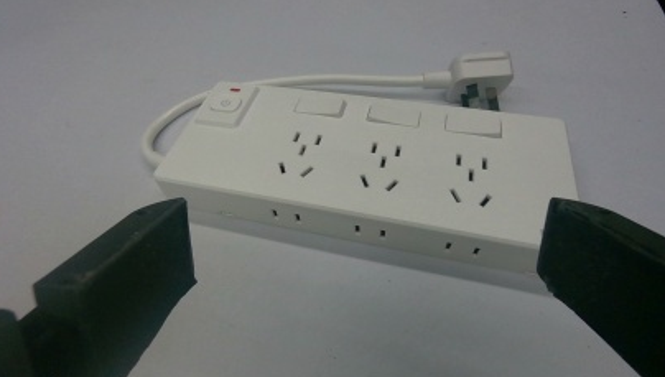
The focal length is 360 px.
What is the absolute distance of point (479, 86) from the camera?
0.22m

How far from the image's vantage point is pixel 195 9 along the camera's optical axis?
0.35m

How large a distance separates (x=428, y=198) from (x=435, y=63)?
0.480 ft

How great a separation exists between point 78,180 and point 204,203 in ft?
0.33

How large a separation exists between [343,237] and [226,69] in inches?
7.18

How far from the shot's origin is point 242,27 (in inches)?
12.84

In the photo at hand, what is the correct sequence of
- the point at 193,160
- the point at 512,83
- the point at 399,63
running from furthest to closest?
1. the point at 399,63
2. the point at 512,83
3. the point at 193,160

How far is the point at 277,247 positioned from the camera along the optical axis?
0.614 feet

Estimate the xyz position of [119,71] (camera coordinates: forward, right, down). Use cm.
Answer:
(29.8, -18.0, -9.9)

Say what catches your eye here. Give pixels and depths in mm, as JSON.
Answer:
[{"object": "plug", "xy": [479, 78], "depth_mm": 213}, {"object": "power strip", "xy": [369, 176], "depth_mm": 181}]

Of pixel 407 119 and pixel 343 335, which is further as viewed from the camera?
pixel 407 119

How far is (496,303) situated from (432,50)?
0.660ft

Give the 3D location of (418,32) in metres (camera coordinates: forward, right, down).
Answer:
(0.299, 0.073, -0.131)

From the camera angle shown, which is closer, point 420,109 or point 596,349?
point 596,349

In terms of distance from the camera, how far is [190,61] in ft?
0.98

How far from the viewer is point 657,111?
22.7 centimetres

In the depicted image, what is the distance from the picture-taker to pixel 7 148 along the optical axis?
0.25 m

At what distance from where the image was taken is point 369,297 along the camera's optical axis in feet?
0.55
